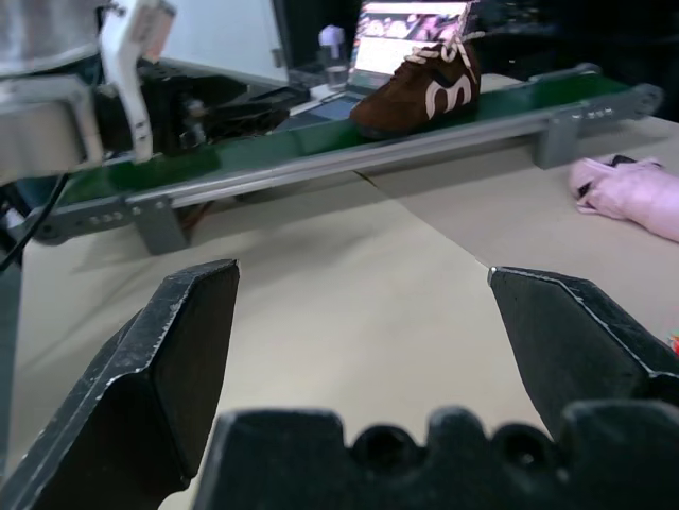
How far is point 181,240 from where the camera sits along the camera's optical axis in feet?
1.420

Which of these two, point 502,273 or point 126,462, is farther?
point 502,273

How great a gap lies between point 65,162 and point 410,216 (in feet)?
1.014

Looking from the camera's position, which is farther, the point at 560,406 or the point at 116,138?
the point at 116,138

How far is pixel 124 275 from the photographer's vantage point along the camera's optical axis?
1.377 feet

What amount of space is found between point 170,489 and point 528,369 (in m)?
0.072

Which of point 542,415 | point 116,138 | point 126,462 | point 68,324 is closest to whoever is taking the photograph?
point 126,462

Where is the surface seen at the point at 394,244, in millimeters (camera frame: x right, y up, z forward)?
(58, 9, 408)

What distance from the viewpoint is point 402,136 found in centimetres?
42.3

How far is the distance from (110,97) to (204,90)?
0.071 m

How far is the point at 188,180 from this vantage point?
0.400 meters

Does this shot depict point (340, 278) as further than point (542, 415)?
Yes

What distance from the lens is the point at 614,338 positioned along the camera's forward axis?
63 mm

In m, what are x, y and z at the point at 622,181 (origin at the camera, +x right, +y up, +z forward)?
(0.254, 0.065, 0.366)

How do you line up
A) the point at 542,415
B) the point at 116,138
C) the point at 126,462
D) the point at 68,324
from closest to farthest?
the point at 126,462
the point at 542,415
the point at 116,138
the point at 68,324

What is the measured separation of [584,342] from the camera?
0.069m

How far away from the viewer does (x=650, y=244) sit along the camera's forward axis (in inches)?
13.94

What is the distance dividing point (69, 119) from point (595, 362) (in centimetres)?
30.5

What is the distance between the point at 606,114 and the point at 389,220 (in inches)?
10.14

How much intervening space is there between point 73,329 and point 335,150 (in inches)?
11.44

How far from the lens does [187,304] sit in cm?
6.9

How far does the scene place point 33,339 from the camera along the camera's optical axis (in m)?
0.363

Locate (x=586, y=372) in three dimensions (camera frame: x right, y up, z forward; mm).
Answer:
(42, -20, 69)
